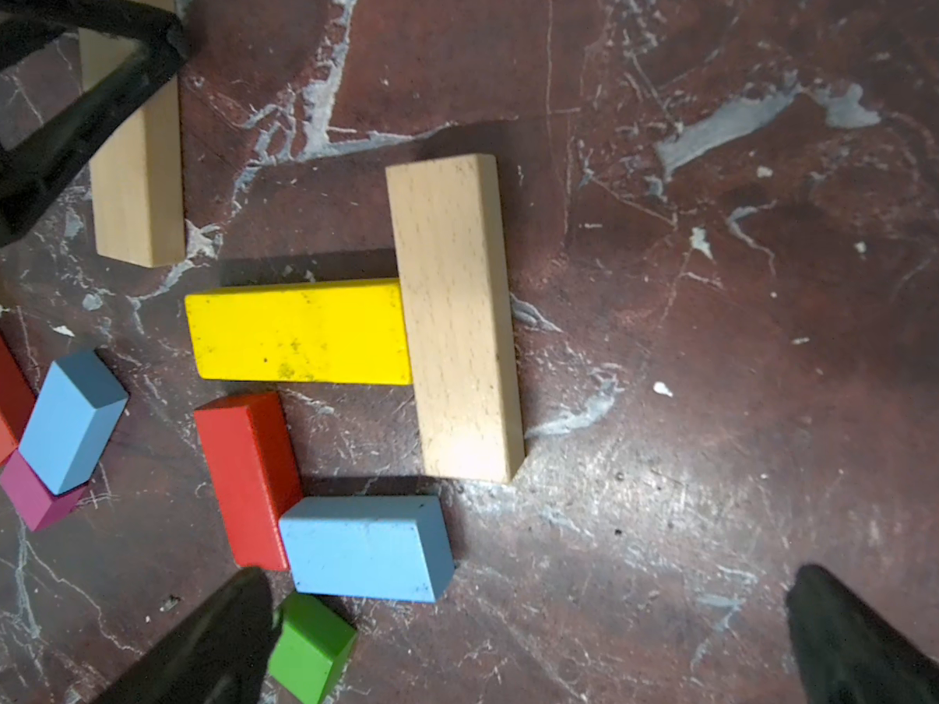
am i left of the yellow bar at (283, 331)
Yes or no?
No.

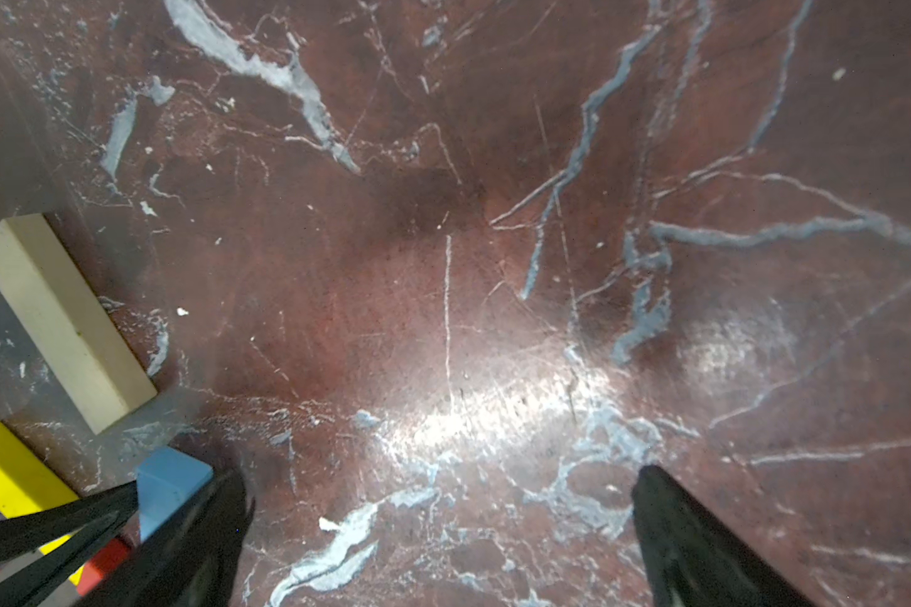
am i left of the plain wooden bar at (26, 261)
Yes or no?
No.

